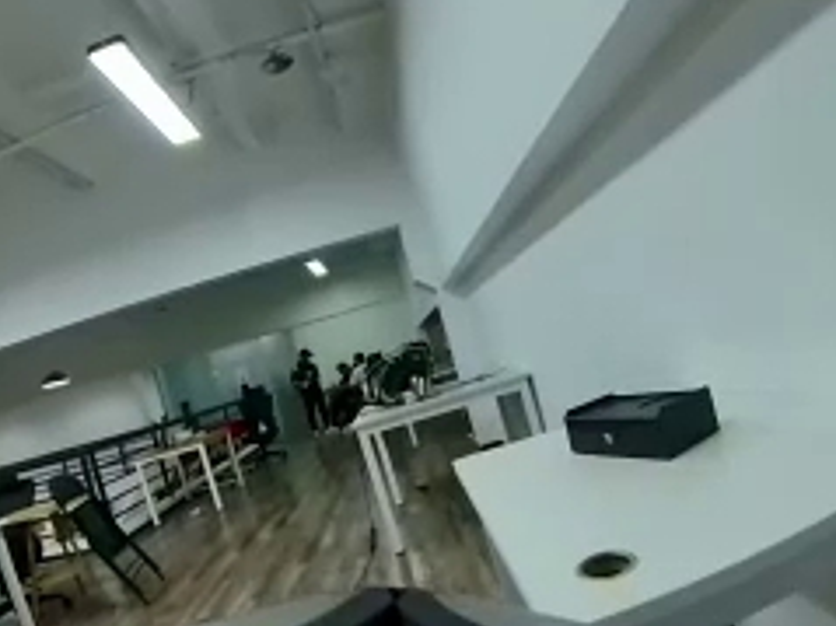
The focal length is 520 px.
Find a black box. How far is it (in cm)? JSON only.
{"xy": [641, 428], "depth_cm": 85.7}
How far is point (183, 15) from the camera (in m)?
2.888
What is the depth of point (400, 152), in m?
4.816
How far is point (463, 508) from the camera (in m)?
3.376
